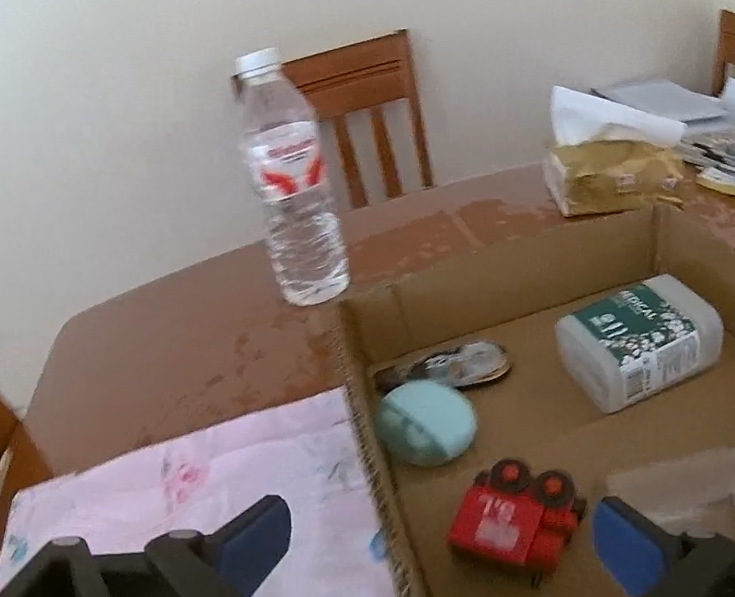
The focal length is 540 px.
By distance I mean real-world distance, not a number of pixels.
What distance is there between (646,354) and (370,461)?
6.23 inches

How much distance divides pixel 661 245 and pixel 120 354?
497 millimetres

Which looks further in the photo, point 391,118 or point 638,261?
point 391,118

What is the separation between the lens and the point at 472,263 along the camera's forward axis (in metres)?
0.35

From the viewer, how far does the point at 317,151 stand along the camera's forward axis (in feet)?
1.40

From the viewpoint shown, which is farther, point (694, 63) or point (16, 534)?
point (694, 63)

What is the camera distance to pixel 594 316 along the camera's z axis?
11.46 inches

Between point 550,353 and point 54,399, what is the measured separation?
0.46 metres

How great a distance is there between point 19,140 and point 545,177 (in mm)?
1139

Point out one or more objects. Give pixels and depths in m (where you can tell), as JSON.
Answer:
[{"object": "white container", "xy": [641, 342], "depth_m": 0.263}, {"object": "water bottle", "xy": [292, 179]}, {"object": "clear plastic cup", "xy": [710, 484]}, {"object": "open cardboard box", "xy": [369, 396]}, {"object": "teal round case", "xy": [425, 423], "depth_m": 0.281}, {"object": "red toy block", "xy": [514, 522], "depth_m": 0.210}]

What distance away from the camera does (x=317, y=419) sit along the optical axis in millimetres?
352

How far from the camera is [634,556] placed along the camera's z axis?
98mm

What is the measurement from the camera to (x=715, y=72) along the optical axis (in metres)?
1.20

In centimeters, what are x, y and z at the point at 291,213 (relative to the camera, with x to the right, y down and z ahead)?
(-6.2, -7.0, 43.5)

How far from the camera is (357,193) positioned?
1.23 m

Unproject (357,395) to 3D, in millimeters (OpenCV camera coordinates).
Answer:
(-5, 48, 265)

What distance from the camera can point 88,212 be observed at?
3.821 feet

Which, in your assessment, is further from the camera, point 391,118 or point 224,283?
point 391,118
